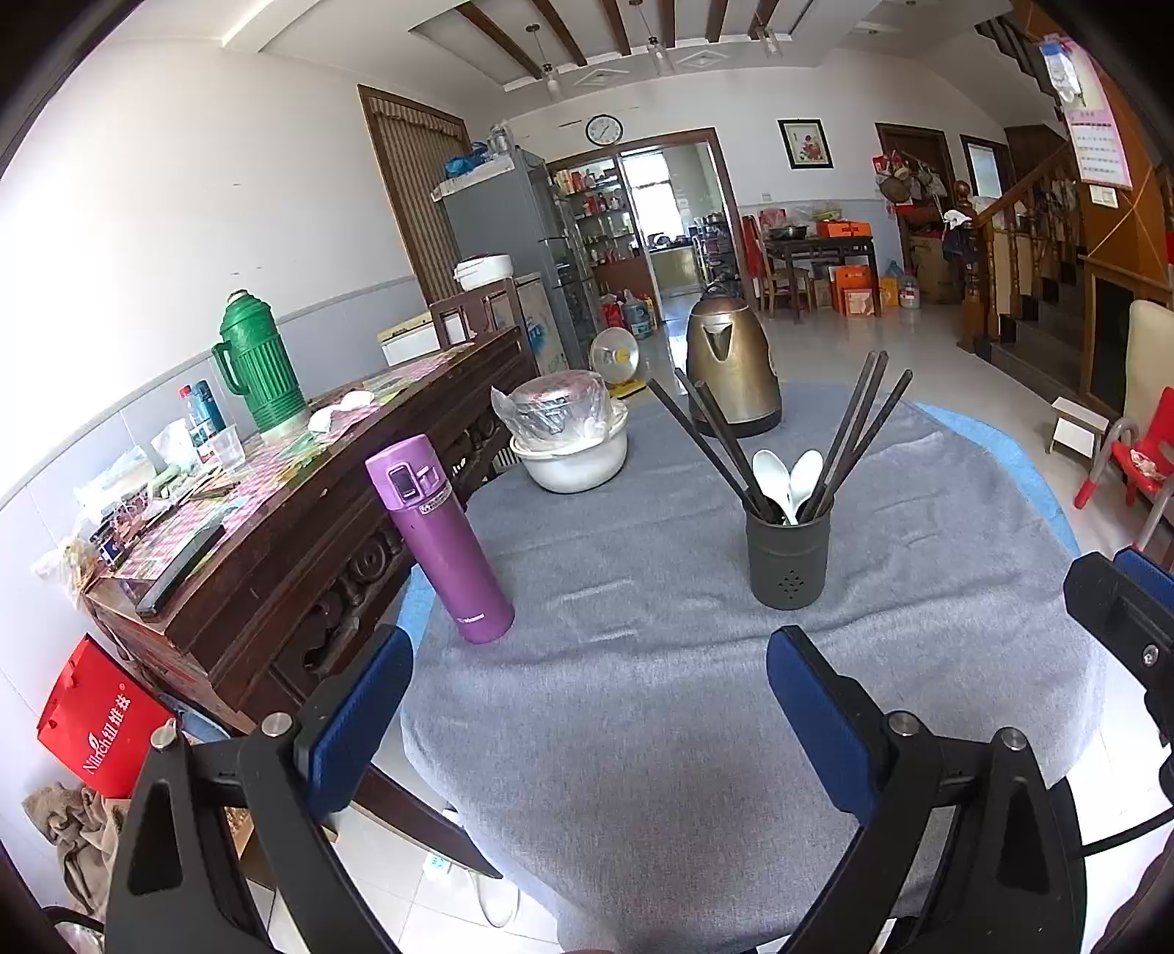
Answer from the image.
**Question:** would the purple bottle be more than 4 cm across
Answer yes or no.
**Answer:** Yes

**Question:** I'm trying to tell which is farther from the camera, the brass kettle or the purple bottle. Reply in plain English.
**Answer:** Given the brass kettle and the purple bottle, the farther one from the lens is the brass kettle.

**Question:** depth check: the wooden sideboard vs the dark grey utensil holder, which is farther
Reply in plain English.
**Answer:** From the camera's viewpoint, the farther of the wooden sideboard and the dark grey utensil holder is the wooden sideboard.

